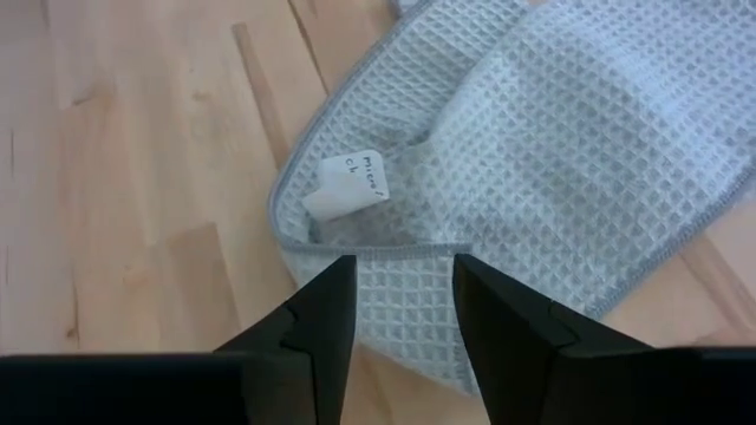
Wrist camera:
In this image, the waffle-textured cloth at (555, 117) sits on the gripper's right.
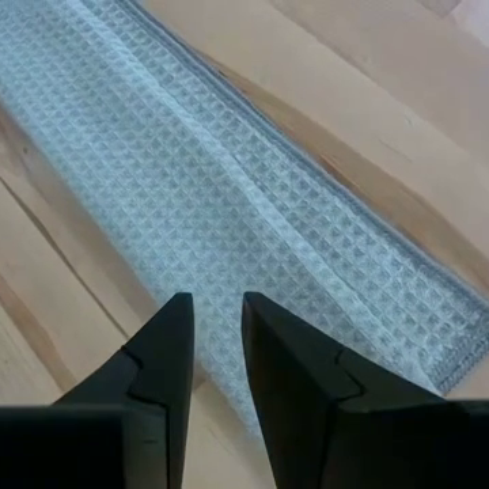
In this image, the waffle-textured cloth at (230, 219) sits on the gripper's right.
